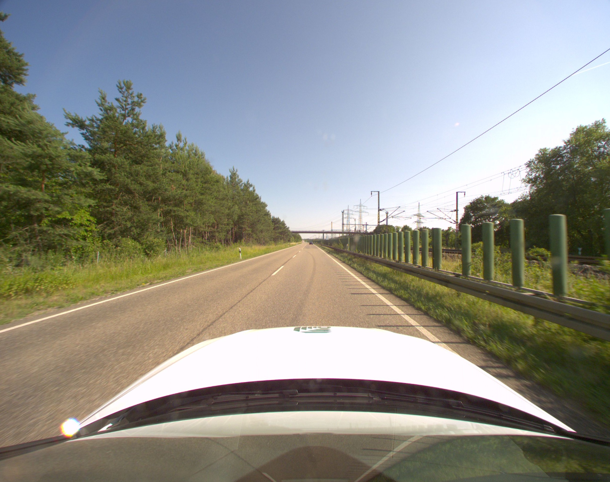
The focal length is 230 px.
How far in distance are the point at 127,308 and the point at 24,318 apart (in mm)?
1817

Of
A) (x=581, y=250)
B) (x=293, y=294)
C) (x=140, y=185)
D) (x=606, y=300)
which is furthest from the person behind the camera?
(x=581, y=250)

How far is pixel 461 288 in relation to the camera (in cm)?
500

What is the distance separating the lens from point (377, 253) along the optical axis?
500 inches

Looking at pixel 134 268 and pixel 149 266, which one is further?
pixel 149 266

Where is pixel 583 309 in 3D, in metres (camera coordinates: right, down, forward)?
(3.28, 0.82, 2.72)

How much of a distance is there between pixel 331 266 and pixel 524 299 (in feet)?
35.0

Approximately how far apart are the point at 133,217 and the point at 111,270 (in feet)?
20.0

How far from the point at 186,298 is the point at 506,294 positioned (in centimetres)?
714

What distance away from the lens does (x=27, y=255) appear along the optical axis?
32.8 feet

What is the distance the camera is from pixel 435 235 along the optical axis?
22.1 feet

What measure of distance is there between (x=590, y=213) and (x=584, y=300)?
47.3 m

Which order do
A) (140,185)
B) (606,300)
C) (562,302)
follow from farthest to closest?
(140,185) > (562,302) > (606,300)

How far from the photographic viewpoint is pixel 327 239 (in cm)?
5214

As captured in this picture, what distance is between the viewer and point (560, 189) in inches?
1322

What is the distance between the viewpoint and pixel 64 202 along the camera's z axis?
10806mm

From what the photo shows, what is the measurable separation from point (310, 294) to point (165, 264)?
10.2 m

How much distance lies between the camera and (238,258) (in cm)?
2087

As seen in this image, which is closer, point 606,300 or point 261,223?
point 606,300

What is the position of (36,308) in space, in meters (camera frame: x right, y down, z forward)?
(-6.75, 1.68, 5.64)

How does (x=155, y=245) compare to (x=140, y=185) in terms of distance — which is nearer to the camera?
(x=155, y=245)

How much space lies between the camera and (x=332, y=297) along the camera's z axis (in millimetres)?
6247

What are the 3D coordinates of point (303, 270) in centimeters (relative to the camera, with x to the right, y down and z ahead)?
(-31, 163, 1242)
